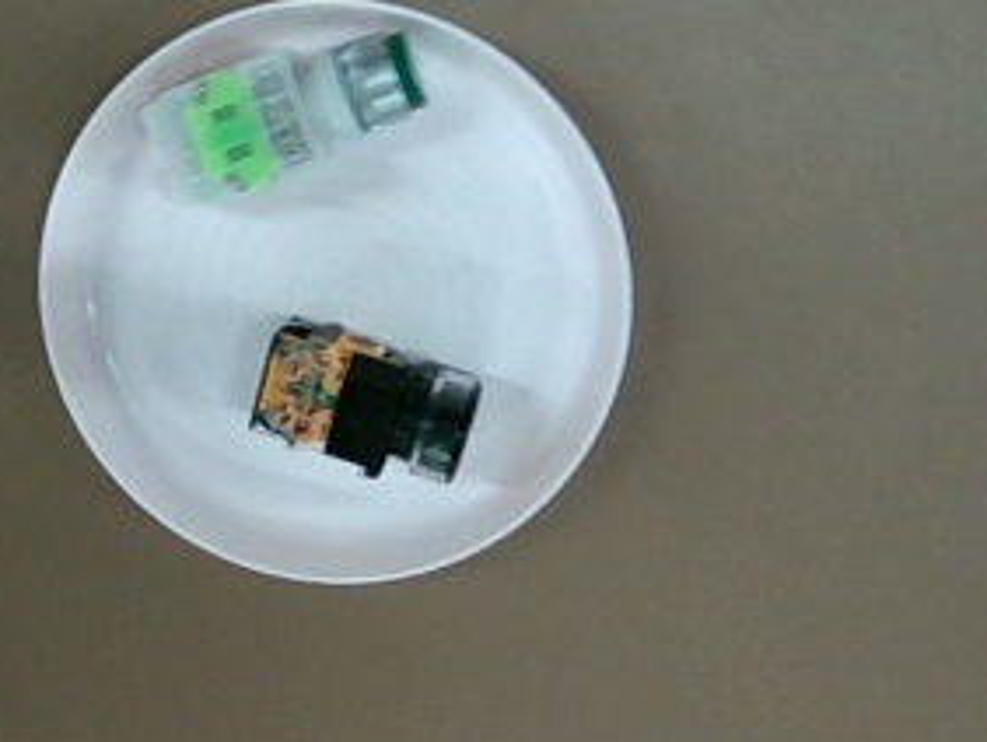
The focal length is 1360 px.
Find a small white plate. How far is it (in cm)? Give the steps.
Location: (460, 232)
Opposite edges: (126, 80), (544, 498)
Span in the image = √((544 − 126)² + (498 − 80)²) = 591 px
Real span ≈ 18.3 cm
Depth = focal length × real span / span in the image = 1360 × 18.3 / 591 = 42.1 cm
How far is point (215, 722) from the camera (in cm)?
47.8
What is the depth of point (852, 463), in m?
0.437
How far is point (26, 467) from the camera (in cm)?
45.8
